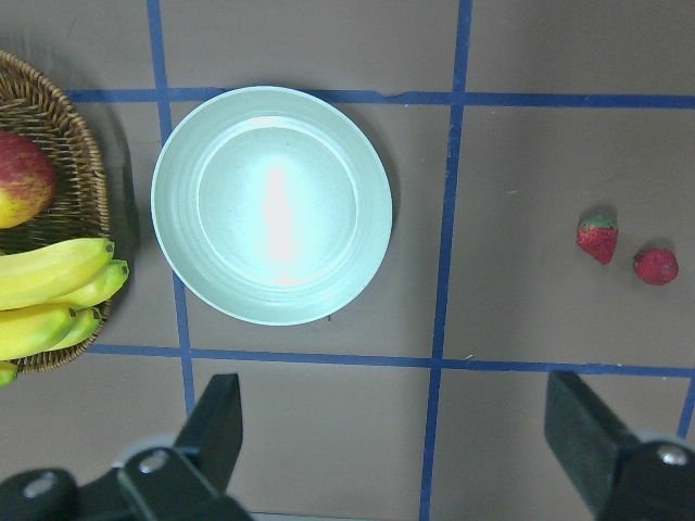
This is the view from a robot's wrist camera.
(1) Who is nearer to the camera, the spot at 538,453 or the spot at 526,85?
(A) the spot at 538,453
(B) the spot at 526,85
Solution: B
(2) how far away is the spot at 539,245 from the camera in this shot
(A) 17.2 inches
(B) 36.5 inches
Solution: A
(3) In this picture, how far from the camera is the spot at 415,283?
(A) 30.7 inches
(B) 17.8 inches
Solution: B
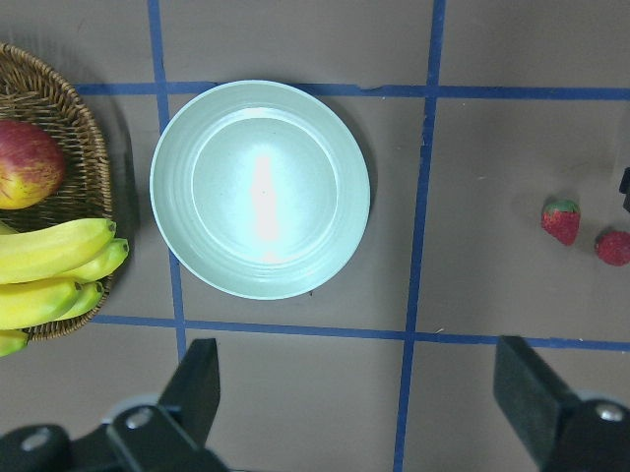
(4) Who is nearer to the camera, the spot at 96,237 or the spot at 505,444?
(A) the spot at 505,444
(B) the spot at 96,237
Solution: B
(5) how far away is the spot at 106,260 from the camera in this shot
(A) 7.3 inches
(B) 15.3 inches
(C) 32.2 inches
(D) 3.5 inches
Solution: B
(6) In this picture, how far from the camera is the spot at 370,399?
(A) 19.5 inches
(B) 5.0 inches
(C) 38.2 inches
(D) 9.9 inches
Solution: A
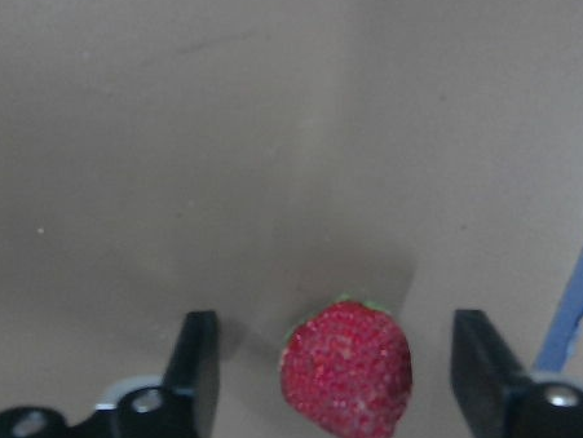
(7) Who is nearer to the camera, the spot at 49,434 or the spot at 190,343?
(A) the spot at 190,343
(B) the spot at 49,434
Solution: B
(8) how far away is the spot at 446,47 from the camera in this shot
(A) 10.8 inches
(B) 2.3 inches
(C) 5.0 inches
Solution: C
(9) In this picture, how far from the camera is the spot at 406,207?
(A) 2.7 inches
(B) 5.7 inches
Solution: B
